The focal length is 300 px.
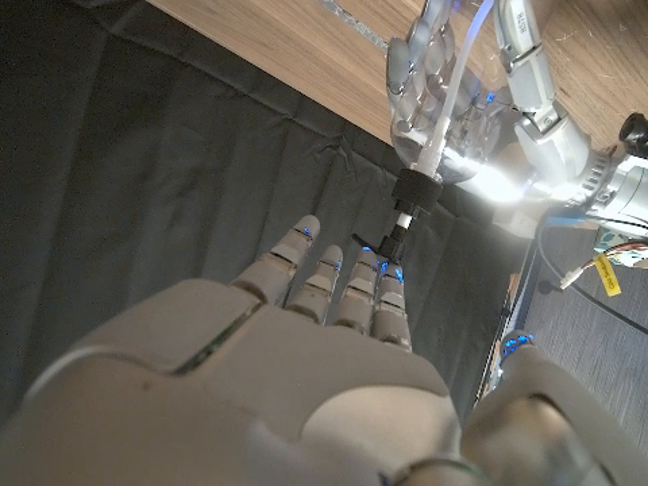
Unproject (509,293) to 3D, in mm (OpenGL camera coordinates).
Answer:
(648, -163, -961)

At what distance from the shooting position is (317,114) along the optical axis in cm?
64.1

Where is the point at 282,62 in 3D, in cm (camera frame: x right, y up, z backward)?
(-6.5, 28.2, -53.9)

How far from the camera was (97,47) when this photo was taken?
51.7cm

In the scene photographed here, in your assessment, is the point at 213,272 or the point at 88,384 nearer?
the point at 88,384

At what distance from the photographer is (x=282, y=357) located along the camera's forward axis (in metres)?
0.066

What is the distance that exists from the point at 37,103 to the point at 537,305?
2401 millimetres

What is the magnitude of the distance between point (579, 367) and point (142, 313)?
2236mm

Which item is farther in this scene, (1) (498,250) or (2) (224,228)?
(1) (498,250)

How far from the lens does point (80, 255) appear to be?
540 mm

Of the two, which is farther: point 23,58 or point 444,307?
point 444,307

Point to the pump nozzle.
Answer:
[409,209]

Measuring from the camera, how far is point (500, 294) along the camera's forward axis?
0.940m

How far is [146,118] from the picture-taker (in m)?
0.547

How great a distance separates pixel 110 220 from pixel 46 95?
174 millimetres

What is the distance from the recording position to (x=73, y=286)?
0.541 metres

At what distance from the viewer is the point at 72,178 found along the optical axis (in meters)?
0.525

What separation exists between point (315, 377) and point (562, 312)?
228.6 cm
